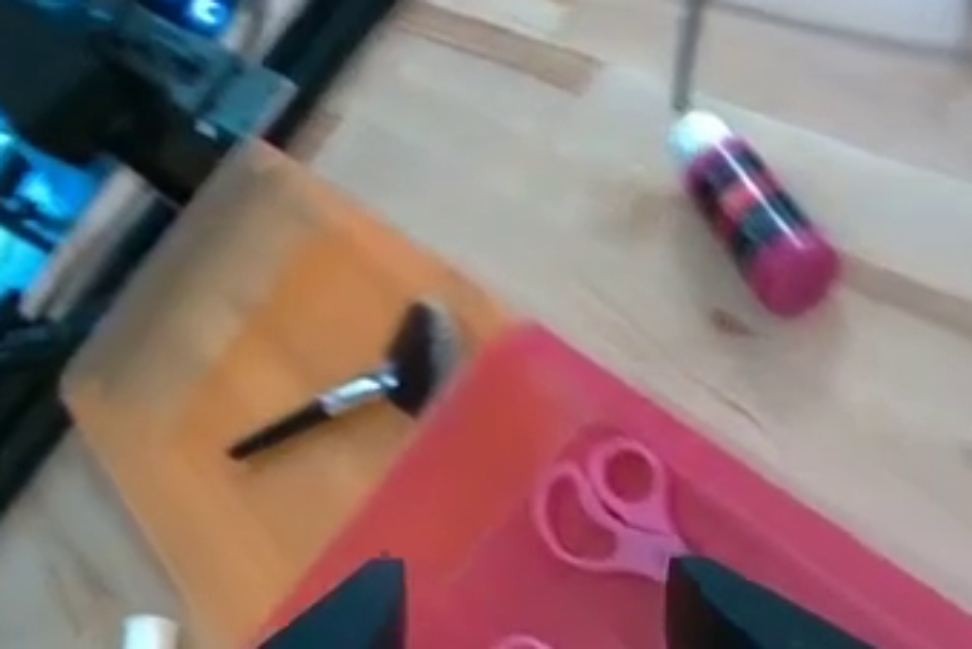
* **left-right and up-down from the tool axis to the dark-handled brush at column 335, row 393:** left: 80 mm and down: 88 mm
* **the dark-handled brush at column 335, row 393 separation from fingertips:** 389 mm
